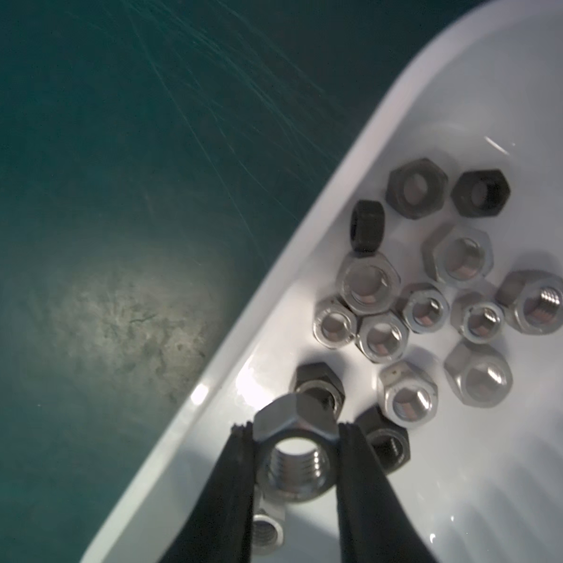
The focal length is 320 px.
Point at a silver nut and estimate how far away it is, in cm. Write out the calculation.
Position in the image: (533, 293)
Edges: (534, 270), (534, 334)
Apparent size = 334 - 270 = 64 px
True size: about 2.7 cm
Distance from the camera = focal length * true size / apparent size = 320 * 2.7 / 64 = 13.5 cm
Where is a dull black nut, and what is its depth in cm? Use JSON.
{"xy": [385, 434], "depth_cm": 14.9}
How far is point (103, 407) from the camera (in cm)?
15.8
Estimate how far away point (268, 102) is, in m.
0.133
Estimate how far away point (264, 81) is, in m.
0.132
